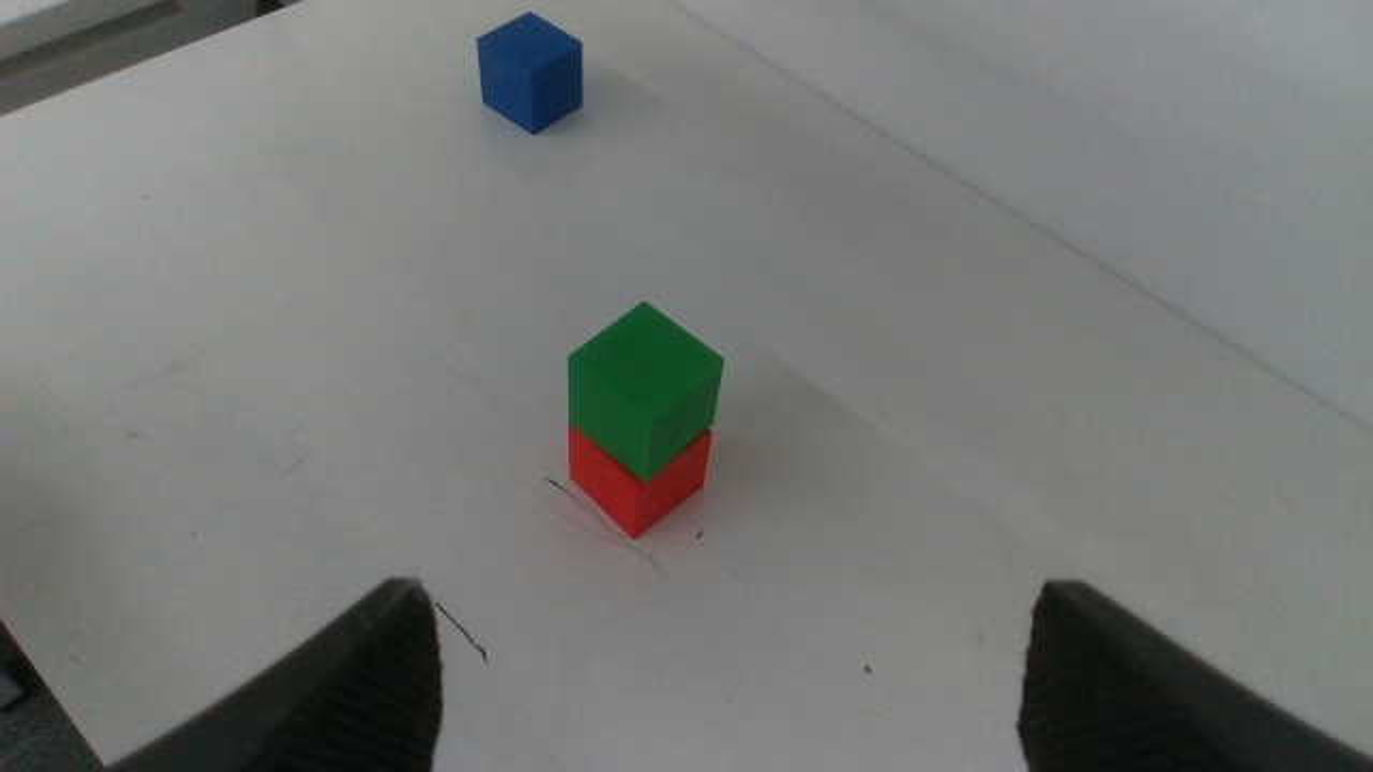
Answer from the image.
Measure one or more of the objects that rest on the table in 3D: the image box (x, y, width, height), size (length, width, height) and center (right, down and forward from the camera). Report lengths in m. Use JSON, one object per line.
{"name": "red cube", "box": [569, 425, 143, 113], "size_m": [0.068, 0.035, 0.044], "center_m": [-0.025, 0.051, 0.477]}

